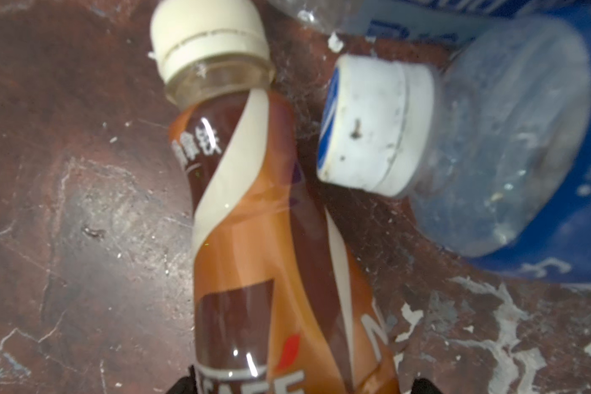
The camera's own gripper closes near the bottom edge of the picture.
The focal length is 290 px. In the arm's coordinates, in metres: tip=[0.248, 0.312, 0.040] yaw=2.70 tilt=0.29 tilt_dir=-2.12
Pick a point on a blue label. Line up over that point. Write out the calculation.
Blue label: pixel (331, 100)
Going straight down, the gripper lands at: (295, 338)
Error right in the picture ≈ 0.009 m
Error up in the picture ≈ 0.083 m
Picture right, in the arm's axes = (cos(yaw), sin(yaw)) = (cos(2.70), sin(2.70)) = (-0.904, 0.427)
Picture up, in the arm's axes = (-sin(yaw), cos(yaw)) = (-0.427, -0.904)
Move = error right · picture right + error up · picture up = 0.009 · (-0.904, 0.427) + 0.083 · (-0.427, -0.904) = (-0.044, -0.071) m
Goal = tip + move = (0.248, 0.312) + (-0.044, -0.071) = (0.204, 0.241) m
Length of the move = √((-0.044)² + (-0.071)²) = 0.084 m
Lined up already (within 0.02 m)? 0.084 ≥ 0.02, so no
